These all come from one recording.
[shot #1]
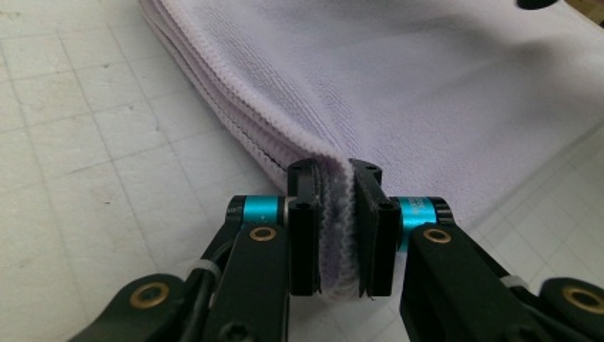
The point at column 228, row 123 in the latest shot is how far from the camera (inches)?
The camera is 4.3 inches from the point at column 228, row 123 in the latest shot.

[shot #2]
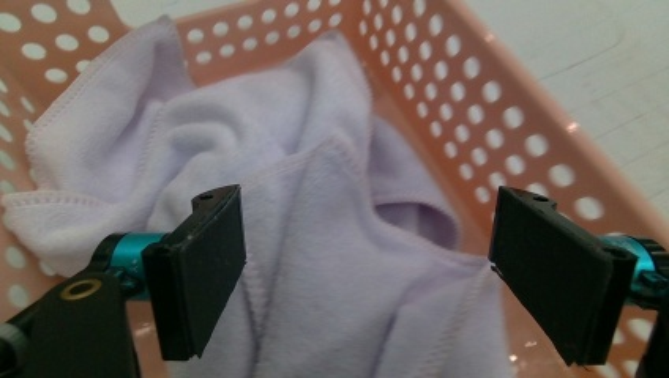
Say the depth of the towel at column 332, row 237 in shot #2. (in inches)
Depth: 5.3 inches.

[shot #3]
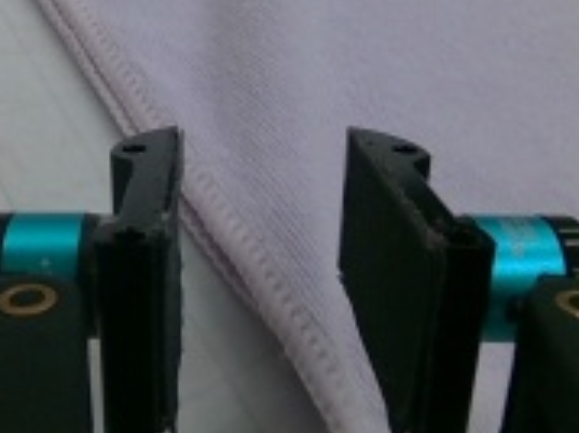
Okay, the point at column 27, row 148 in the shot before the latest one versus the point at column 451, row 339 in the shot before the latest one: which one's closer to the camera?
The point at column 451, row 339 in the shot before the latest one sits closer.

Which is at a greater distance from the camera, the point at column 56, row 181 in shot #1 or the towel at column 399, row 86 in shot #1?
The towel at column 399, row 86 in shot #1, I'd say.

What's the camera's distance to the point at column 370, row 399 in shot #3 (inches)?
That's 4.7 inches.

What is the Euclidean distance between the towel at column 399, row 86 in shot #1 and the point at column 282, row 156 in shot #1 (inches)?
About 4.2 inches.

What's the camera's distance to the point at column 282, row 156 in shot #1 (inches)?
Close to 4.4 inches.

